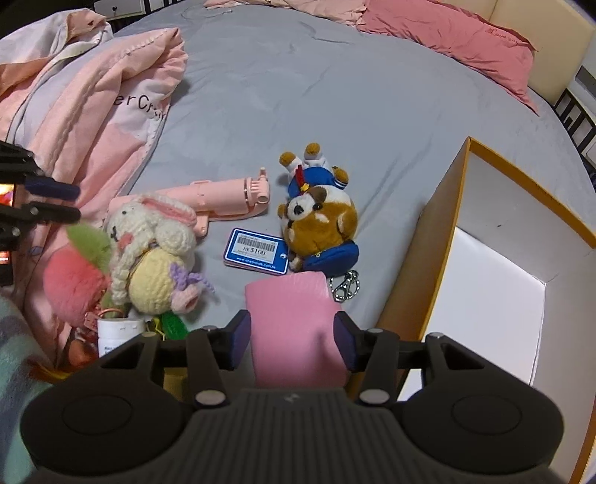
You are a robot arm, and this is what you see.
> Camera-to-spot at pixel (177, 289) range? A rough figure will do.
182 mm.
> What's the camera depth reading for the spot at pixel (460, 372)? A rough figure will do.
62 mm.
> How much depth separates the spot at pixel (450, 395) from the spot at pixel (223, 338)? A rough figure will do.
40 mm.
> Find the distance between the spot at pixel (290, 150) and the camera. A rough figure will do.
297 mm.
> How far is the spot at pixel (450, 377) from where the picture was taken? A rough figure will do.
61 mm.
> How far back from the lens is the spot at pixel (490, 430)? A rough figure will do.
40 mm.
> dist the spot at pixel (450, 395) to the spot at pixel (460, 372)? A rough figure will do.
11 mm.
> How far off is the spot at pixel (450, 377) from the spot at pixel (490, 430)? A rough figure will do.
21 mm.
